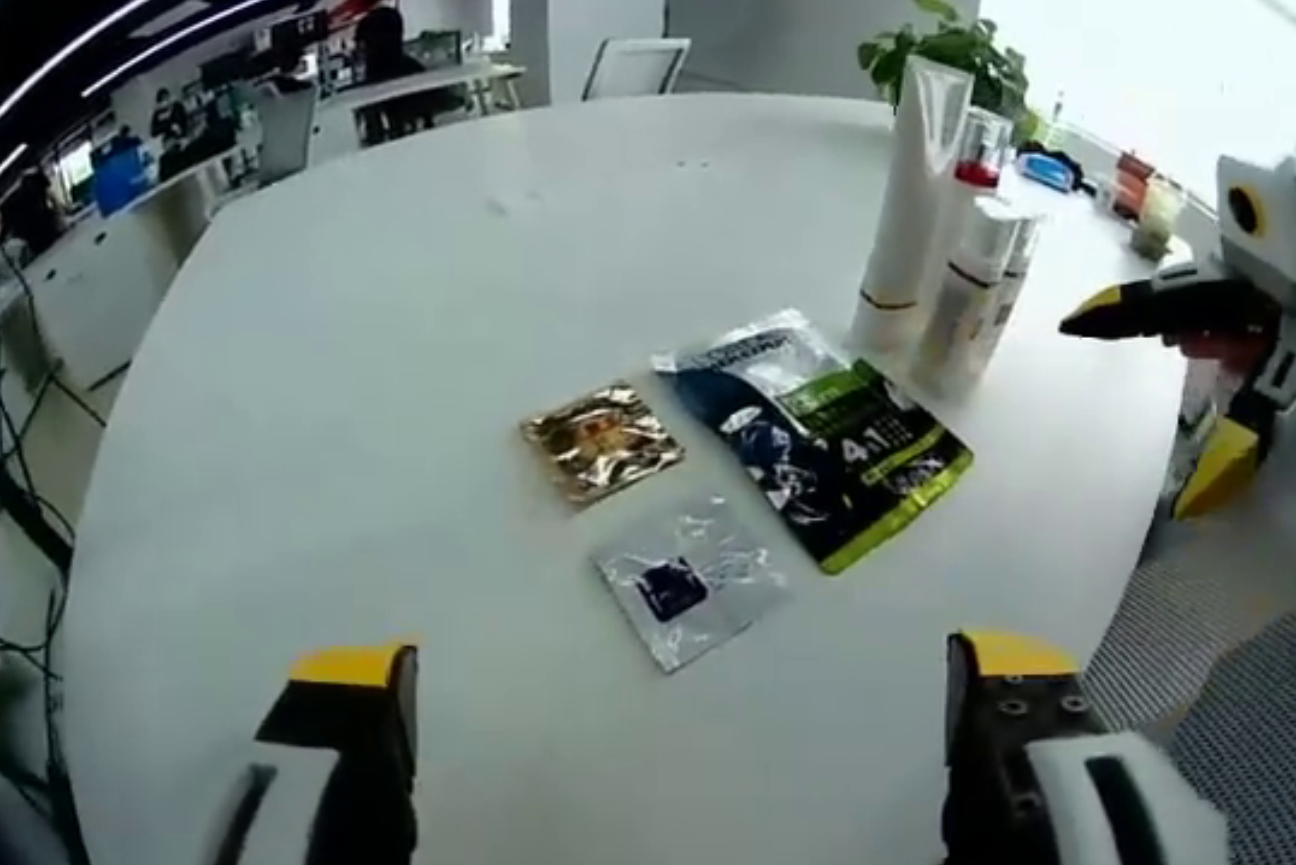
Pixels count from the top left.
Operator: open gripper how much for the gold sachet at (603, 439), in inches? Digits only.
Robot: 2.4
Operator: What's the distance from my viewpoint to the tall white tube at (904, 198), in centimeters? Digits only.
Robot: 24.8
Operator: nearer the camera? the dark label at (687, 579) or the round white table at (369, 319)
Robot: dark label
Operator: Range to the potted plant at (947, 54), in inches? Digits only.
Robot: 26.2
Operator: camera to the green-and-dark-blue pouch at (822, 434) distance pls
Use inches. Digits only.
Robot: 10.0
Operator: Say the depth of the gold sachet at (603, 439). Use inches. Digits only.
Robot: 10.0
